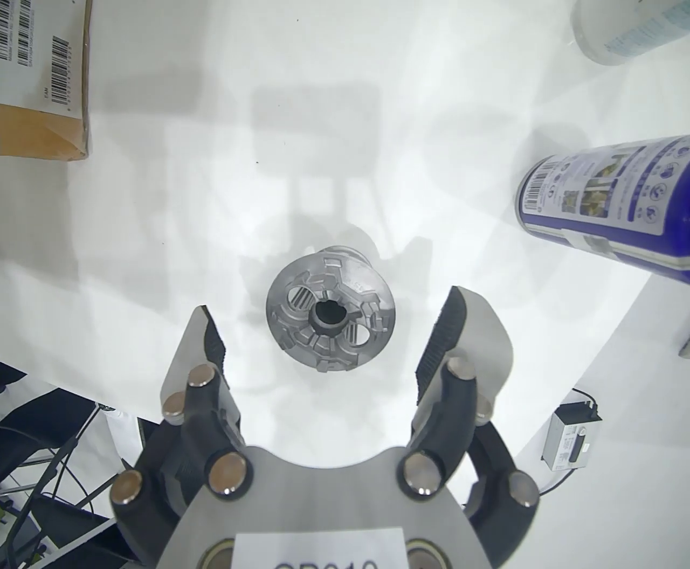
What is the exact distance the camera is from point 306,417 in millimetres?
209

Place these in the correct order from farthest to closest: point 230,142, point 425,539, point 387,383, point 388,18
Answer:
point 387,383 > point 230,142 > point 388,18 > point 425,539

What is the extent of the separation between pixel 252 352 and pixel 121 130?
16.5 cm

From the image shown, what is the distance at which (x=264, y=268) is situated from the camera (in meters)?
0.168

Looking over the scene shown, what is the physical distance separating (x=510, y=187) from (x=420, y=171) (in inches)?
1.92

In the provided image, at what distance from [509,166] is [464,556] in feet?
0.510

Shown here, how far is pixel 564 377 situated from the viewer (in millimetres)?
168

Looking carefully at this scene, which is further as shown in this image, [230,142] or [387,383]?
[387,383]

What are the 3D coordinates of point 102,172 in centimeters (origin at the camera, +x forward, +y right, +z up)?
(16.0, -14.9, 7.2)

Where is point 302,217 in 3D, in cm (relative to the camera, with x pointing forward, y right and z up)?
(15.4, -2.0, 3.8)

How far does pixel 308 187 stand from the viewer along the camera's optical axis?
147mm

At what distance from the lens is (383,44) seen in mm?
119

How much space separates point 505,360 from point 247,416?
0.674ft

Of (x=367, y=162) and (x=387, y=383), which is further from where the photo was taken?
(x=387, y=383)

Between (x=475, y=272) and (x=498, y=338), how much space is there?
3.11 inches

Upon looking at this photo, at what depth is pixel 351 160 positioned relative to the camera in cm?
13.9

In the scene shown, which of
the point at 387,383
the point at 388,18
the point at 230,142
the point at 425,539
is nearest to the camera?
the point at 425,539

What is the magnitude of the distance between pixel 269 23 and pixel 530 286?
0.201 meters

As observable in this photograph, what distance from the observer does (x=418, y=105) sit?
0.415 feet

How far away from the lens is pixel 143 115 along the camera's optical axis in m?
0.144

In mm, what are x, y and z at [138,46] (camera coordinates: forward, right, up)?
(131, -109, 132)

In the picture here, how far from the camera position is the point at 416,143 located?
0.435ft

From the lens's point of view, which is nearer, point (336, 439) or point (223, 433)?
point (223, 433)
